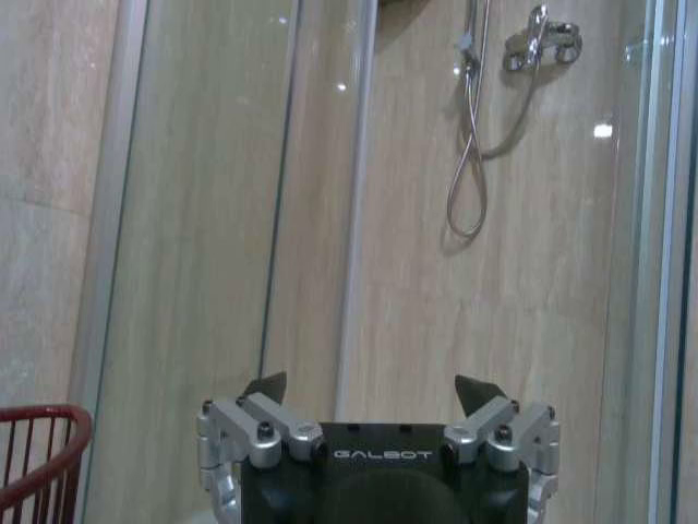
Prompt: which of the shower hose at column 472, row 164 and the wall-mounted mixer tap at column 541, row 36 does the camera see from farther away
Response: The shower hose

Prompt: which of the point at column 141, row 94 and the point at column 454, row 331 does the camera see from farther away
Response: The point at column 454, row 331

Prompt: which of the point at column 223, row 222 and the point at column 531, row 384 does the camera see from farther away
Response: The point at column 531, row 384

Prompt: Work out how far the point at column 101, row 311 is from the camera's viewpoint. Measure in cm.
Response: 54.8 cm

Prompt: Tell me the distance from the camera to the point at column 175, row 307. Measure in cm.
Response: 62.2 cm

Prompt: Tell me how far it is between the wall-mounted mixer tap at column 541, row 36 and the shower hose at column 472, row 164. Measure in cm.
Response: 30.1 cm

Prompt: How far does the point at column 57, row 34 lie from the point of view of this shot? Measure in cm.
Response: 52.5 cm

